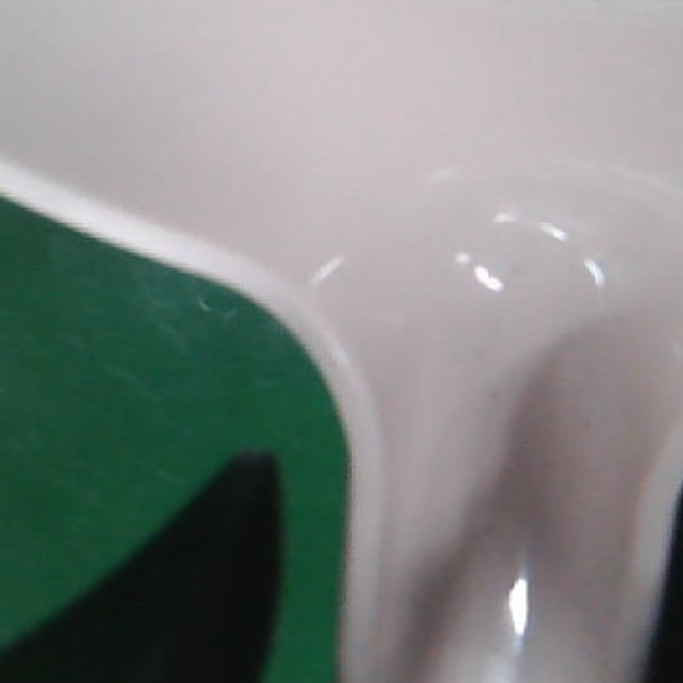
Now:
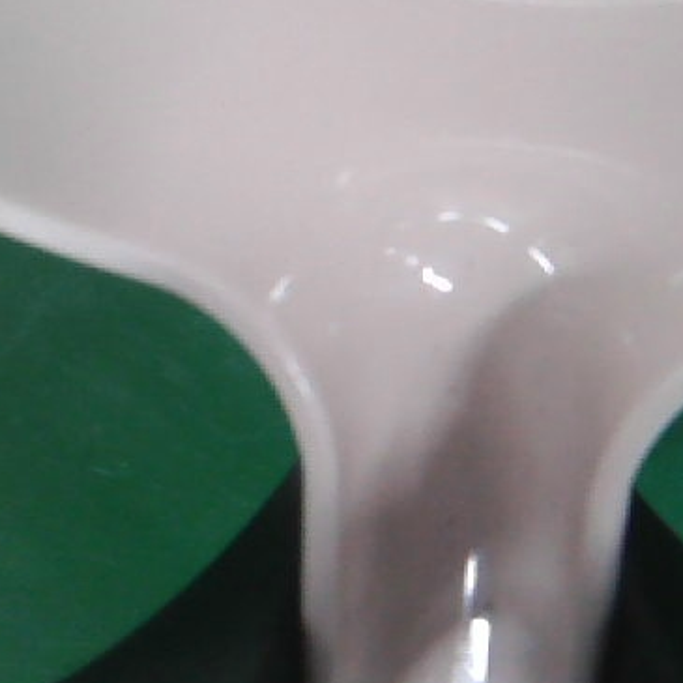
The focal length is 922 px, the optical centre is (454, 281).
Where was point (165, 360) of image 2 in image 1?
[69, 298]
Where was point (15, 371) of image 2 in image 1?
out of view
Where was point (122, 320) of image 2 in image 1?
[19, 251]
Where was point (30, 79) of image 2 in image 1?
out of view
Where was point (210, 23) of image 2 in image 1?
out of view
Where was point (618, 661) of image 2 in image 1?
on the gripper
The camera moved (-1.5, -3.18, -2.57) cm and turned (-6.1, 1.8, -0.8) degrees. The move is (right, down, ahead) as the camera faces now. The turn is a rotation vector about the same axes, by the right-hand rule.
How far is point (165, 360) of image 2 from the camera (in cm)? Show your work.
Match in image 1: (69, 298)
Lens distortion: small
With the camera's turn undone = (69, 298) rotated by (6.1, -1.8, 0.8) degrees = (33, 193)
Shift in y = 193 − 360 = -167 px
Pixels from centre = 193 − 281 = -88 px
Depth = (focal length × move down − pixels from centre × move ahead) ÷ shift = (922 × (-3.18) − (-88) × (-2.57)) ÷ (-167) = (-2931.96 − 226.16) ÷ (-167) = -3158.12 ÷ (-167) = 18.9 cm
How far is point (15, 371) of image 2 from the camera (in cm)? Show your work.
Match in image 1: out of view, so can't triangulate
Depth by eye ≈ 19.8 cm
